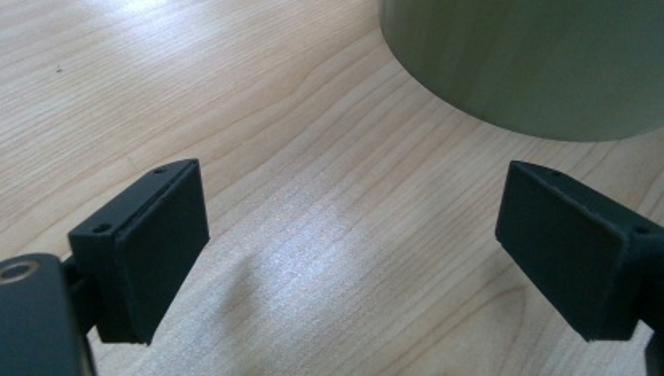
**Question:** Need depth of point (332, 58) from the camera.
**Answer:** The depth is 17.3 centimeters.

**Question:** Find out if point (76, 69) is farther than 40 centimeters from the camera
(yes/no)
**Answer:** no

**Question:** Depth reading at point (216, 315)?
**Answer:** It's 11.4 centimeters away.

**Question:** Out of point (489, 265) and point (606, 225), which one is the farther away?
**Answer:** Farther: point (489, 265)

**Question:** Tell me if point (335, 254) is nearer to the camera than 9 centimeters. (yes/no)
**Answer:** no

